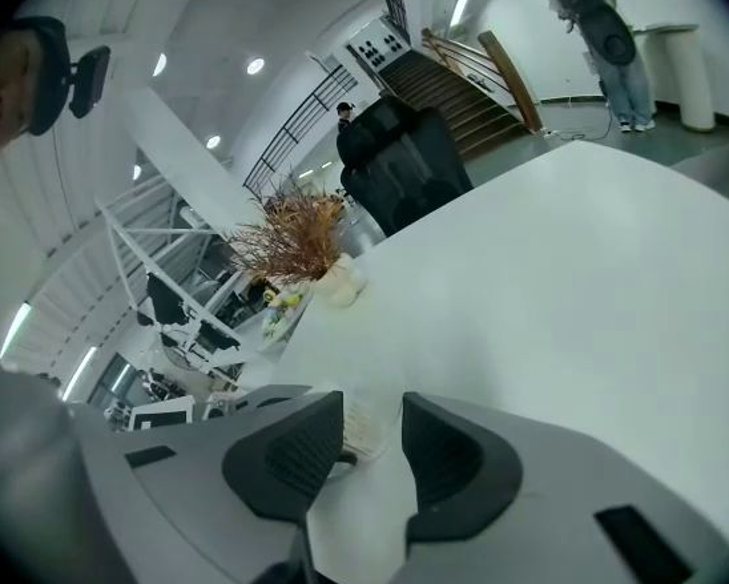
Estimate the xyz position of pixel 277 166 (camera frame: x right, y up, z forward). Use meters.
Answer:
(-2.789, 3.945, 5.530)

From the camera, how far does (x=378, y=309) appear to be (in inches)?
13.14

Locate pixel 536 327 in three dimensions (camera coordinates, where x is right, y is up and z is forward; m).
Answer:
(0.156, -0.033, 0.146)

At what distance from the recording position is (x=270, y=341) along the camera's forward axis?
0.944 metres

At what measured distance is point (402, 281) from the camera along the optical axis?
34.3 cm

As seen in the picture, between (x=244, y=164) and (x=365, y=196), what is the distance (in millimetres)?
7237

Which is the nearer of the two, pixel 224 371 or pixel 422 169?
pixel 422 169

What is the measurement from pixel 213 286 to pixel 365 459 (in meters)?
1.951

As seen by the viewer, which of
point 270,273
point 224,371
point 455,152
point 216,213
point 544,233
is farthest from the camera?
point 224,371

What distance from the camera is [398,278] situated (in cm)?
35.7

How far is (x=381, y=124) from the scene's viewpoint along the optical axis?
64.9 centimetres

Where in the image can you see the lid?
[365,429]

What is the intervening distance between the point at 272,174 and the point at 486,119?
6.151 metres

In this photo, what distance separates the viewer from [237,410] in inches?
6.70

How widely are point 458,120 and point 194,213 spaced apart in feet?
10.482

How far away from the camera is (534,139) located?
4.692 feet

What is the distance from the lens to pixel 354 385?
0.254 m

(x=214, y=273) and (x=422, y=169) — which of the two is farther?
(x=214, y=273)
